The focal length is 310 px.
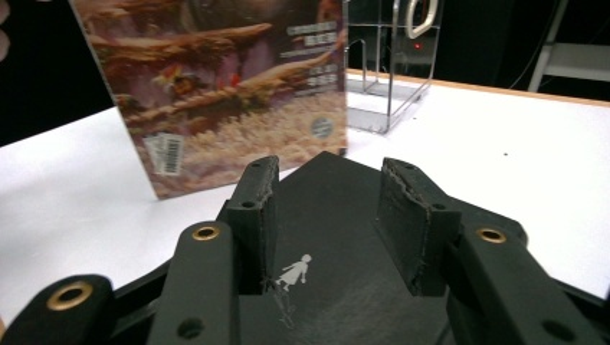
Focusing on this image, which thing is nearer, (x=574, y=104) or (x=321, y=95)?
(x=321, y=95)

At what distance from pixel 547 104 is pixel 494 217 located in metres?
0.285

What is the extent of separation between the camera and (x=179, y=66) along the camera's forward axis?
0.237m

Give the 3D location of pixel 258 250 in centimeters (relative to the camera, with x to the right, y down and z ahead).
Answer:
(-1.1, 1.9, 7.4)

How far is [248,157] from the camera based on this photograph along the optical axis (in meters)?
0.290

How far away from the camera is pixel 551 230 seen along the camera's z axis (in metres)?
0.216

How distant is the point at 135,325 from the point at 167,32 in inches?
8.58

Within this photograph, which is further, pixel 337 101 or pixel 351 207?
pixel 337 101

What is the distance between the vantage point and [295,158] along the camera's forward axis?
304 mm

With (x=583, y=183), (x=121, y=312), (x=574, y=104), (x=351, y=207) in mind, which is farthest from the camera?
(x=574, y=104)

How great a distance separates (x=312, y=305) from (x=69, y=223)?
247mm

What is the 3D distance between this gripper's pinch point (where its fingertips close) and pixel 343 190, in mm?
104

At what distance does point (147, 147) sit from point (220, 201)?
76mm

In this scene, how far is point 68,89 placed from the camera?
92.5 cm

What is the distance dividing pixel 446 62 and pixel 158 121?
188.1 centimetres

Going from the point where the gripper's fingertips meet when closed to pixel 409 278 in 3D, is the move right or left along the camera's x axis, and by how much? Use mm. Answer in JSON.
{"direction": "right", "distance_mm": 19}

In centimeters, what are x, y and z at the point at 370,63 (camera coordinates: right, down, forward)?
(9.5, -15.5, 44.8)

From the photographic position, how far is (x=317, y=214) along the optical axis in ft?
0.647

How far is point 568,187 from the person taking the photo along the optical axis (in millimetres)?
249

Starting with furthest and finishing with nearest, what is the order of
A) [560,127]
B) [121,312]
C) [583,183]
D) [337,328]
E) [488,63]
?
[488,63] > [560,127] > [583,183] > [337,328] > [121,312]

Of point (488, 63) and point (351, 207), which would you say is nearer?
point (351, 207)

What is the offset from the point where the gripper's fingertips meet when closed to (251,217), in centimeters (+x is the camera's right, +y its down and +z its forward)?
(-2.1, 0.4, -4.0)

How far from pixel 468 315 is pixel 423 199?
0.027 meters

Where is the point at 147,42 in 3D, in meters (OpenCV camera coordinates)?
(-0.112, -0.093, 0.223)

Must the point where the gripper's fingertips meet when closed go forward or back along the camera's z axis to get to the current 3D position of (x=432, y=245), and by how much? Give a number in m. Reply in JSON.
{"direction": "back", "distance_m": 0.038}

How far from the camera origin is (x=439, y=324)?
133mm

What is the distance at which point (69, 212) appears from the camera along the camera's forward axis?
288 mm
